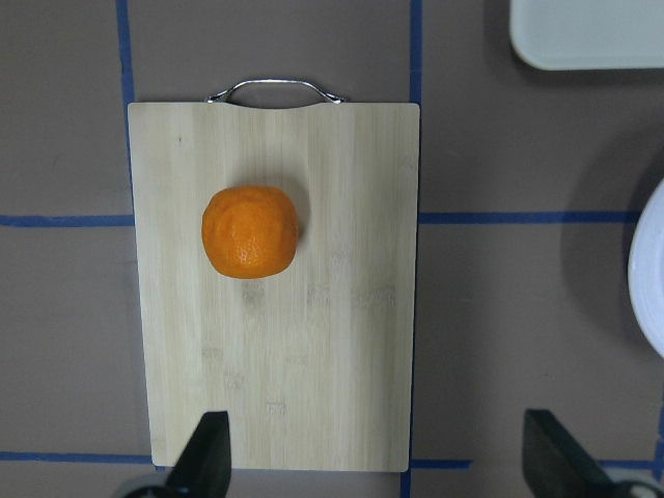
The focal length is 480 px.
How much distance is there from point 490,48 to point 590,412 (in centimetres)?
34.0

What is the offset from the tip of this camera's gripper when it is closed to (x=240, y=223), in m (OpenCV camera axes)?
(-0.079, -0.077, 0.180)

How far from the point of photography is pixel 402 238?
1.332ft

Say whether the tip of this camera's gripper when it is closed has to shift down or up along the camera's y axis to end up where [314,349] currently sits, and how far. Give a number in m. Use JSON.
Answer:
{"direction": "down", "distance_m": 0.030}

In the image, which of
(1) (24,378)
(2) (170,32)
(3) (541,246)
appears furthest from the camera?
(1) (24,378)

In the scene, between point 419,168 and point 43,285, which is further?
point 43,285

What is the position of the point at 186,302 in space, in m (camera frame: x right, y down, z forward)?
(-0.130, 0.045, 0.421)

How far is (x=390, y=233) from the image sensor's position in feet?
1.329

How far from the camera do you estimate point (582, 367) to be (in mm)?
440

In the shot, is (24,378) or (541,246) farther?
(24,378)

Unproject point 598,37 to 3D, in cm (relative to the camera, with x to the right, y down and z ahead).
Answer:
(21.0, -17.0, 38.2)

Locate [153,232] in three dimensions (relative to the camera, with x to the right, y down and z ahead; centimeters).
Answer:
(-15.5, -1.5, 41.0)

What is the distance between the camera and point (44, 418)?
1.515 ft

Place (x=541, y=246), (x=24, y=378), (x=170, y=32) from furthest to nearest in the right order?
(x=24, y=378), (x=541, y=246), (x=170, y=32)

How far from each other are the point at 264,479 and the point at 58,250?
0.945ft

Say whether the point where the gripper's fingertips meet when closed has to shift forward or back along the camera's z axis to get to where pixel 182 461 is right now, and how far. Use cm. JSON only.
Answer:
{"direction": "back", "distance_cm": 4.2}

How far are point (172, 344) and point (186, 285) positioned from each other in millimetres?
57

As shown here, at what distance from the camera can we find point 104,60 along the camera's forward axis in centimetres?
39.7

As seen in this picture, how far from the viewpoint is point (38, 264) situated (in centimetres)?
43.2

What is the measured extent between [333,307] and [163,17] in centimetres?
27.8

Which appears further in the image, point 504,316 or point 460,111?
point 504,316

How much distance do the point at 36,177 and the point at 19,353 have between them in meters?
0.167

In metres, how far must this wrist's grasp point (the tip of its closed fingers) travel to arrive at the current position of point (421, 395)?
0.307

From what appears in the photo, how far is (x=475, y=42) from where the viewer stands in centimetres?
38.8

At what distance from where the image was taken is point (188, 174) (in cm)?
39.9

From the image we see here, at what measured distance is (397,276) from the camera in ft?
1.353

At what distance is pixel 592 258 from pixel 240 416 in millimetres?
345
